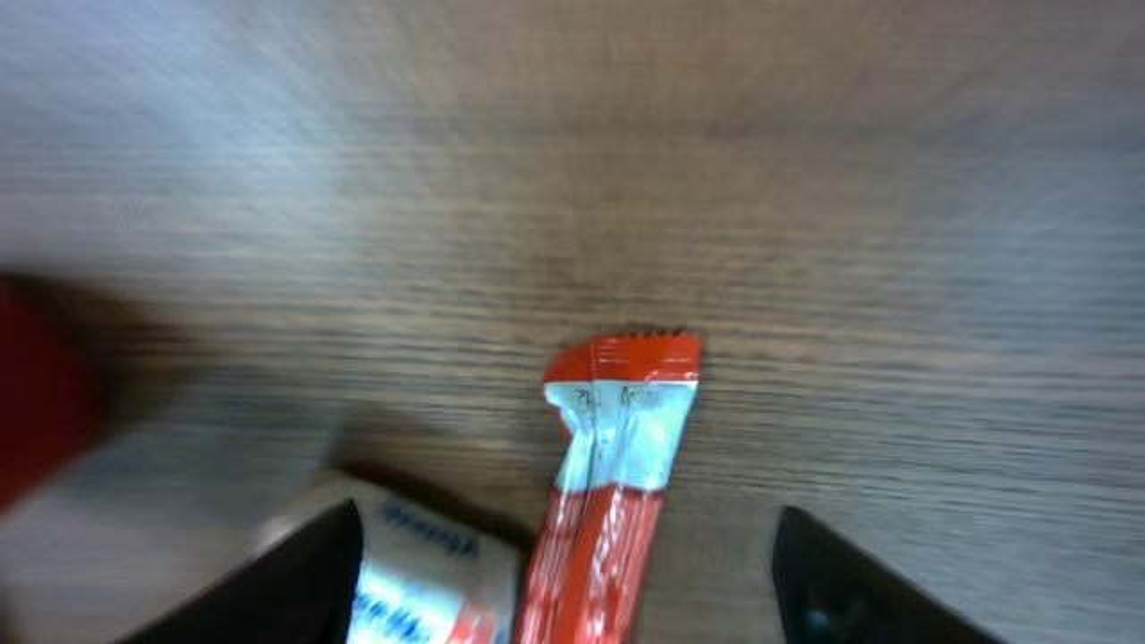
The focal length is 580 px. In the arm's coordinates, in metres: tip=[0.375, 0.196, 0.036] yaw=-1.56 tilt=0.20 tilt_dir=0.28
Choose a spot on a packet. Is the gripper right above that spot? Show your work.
Packet: at (621, 408)
Going straight down, the gripper lands at: (573, 460)
Gap right in the image ~ 0.009 m
Gap up in the image ~ 0.012 m
Image right, in the arm's axes = (cos(yaw), sin(yaw)) = (cos(-1.56), sin(-1.56)) = (0.011, -1.000)
Image up, in the arm's axes = (-sin(yaw), cos(yaw)) = (1.000, 0.011)
Move = gap right * image right + gap up * image up = 0.009 * (0.011, -1.000) + 0.012 * (1.000, 0.011) = (0.012, -0.009) m
Target = tip + move = (0.375, 0.196) + (0.012, -0.009) = (0.387, 0.187) m
Distance to move = sqrt(0.012**2 + (-0.009)**2) = 0.015 m
Lined up (within 0.02 m)? 0.015 < 0.02, so yes
